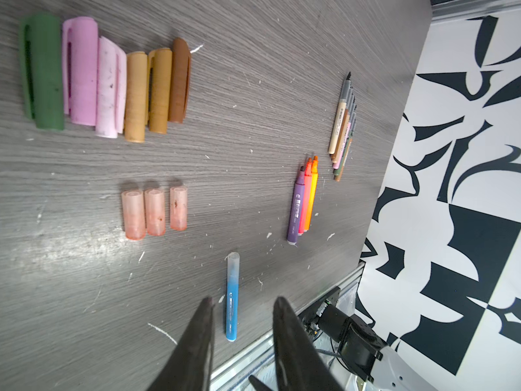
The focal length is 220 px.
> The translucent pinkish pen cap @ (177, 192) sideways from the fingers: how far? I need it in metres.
Close to 0.056 metres left.
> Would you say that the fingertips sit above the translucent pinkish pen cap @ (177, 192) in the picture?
No.
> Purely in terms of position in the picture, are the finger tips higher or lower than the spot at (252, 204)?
In the picture, the finger tips appear lower than the spot at (252, 204).
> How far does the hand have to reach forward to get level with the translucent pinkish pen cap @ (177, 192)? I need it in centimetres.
I'd say 11.0 centimetres.
